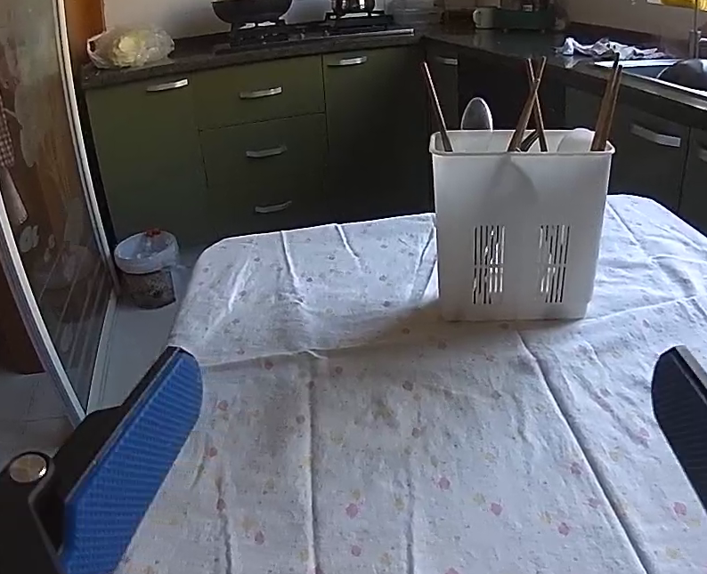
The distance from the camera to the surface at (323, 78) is 6.1 ft.
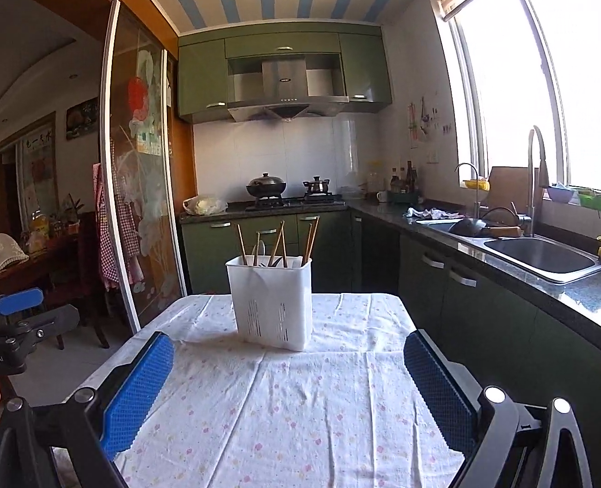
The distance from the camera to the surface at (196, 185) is 8.1 ft.
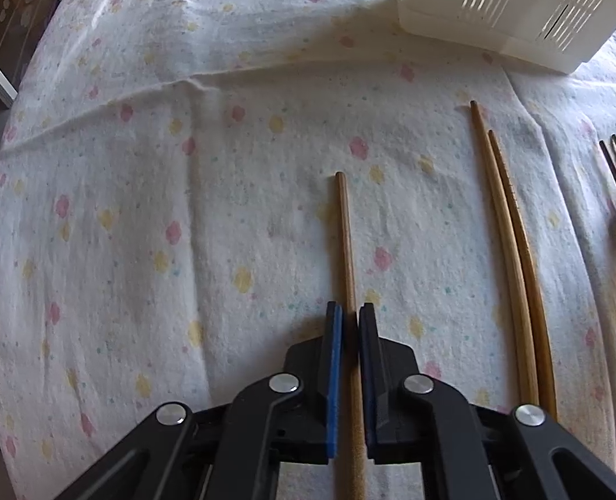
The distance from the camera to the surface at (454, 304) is 0.4 ft.
